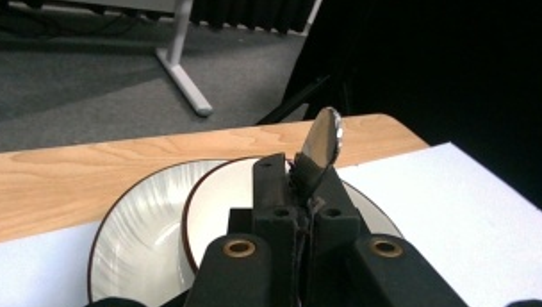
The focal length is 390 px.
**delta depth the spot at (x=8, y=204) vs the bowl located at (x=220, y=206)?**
The spot at (x=8, y=204) is 4.8 cm farther back.

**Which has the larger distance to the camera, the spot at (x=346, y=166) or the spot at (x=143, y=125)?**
The spot at (x=143, y=125), it's more distant.

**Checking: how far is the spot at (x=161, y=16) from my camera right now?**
The spot at (x=161, y=16) sits about 207.5 cm away.

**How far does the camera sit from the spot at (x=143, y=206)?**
22.0 cm.

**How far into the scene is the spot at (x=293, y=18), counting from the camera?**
It's about 252.1 cm away.

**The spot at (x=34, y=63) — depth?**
Looks like 142.0 cm.

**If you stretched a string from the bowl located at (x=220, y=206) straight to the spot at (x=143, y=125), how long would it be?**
Estimated: 123.8 cm.

